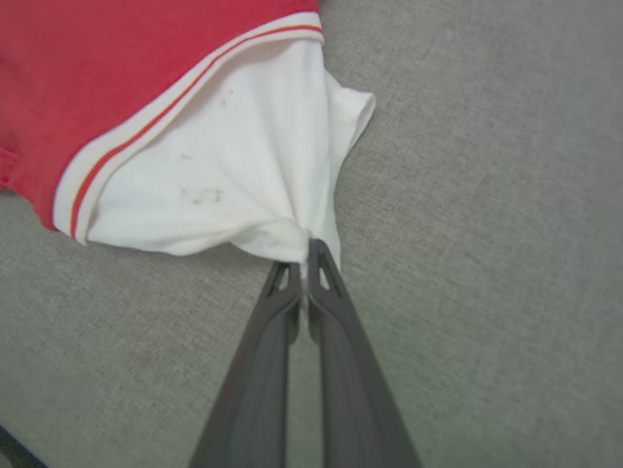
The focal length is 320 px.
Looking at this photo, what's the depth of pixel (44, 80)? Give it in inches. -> 5.3 in
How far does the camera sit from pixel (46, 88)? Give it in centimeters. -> 13.4 cm
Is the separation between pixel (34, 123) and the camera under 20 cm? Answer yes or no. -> yes
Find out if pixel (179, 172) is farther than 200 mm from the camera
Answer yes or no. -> no
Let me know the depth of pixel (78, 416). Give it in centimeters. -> 11.9 cm
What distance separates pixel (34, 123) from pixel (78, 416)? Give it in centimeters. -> 12.5 cm
